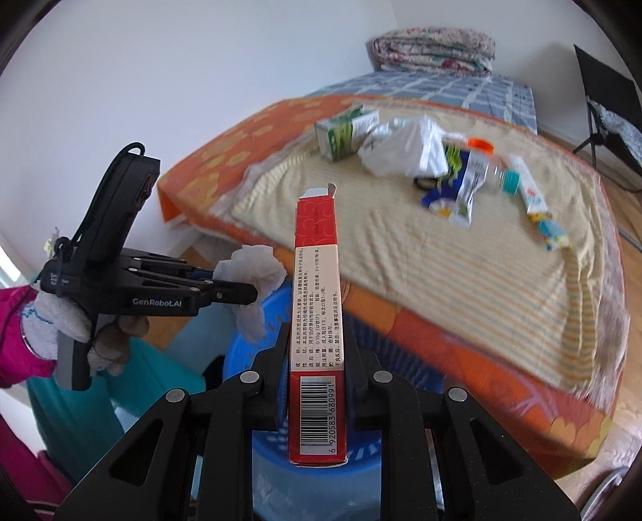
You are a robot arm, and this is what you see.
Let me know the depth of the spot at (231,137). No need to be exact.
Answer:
714 millimetres
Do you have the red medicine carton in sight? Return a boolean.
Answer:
true
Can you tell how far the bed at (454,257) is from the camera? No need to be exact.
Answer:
223 millimetres
